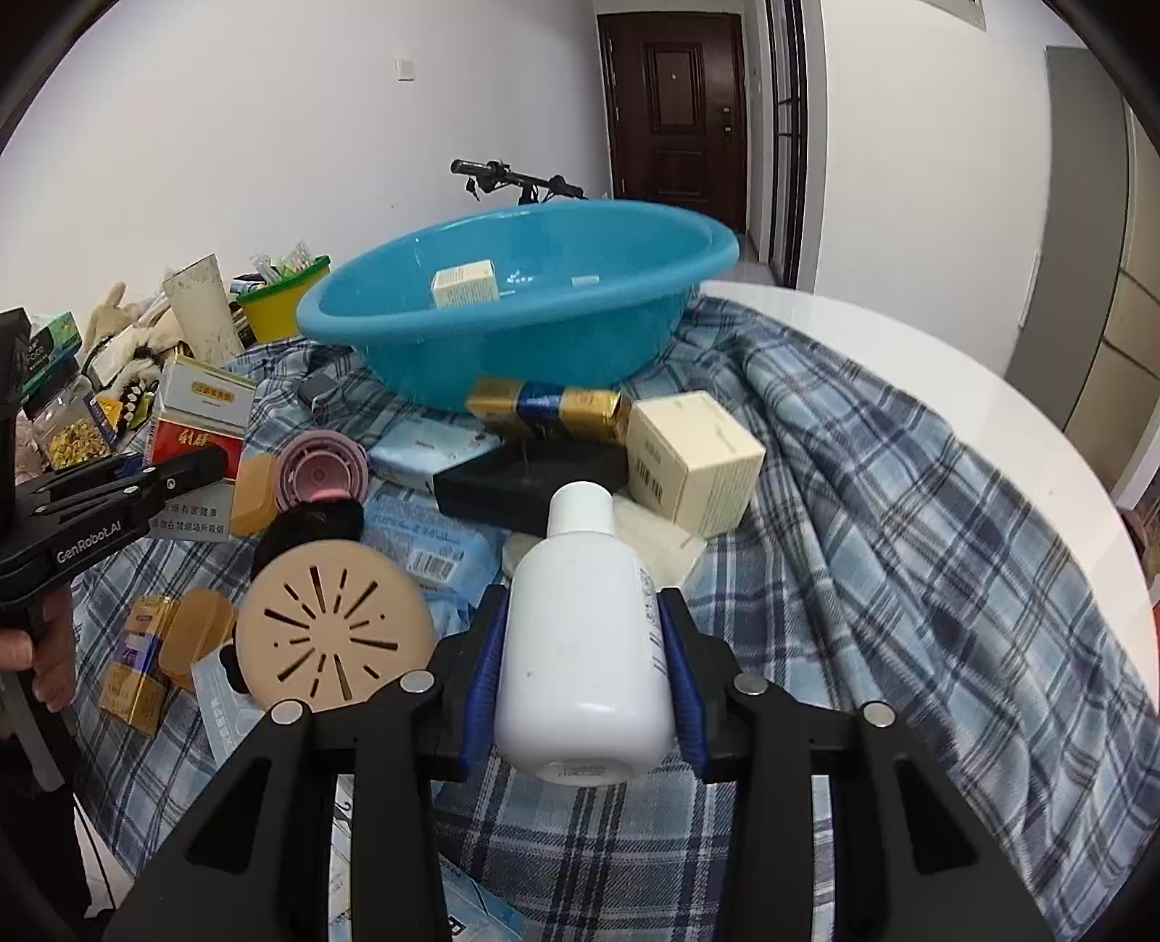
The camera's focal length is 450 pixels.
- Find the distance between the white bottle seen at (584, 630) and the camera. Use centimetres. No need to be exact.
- 9 cm
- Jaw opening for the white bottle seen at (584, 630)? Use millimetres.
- 34 mm
